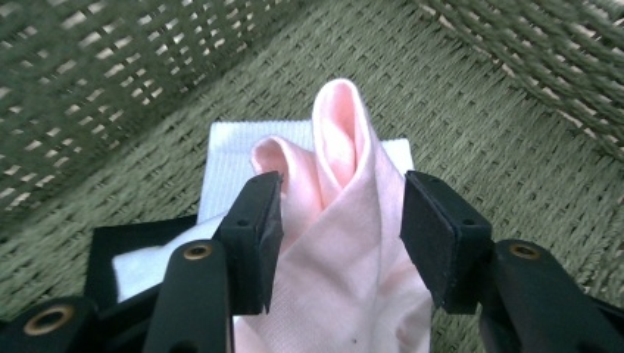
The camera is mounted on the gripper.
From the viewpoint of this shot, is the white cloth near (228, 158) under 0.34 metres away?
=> Yes.
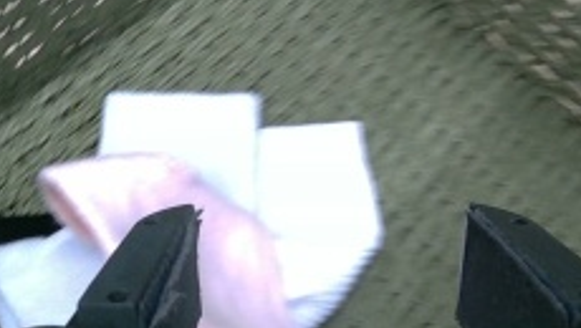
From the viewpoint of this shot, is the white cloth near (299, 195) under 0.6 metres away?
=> Yes.
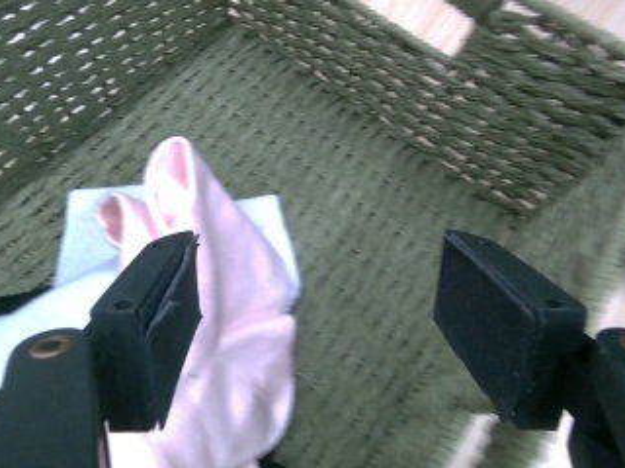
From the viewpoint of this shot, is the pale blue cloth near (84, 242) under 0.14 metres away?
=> No.
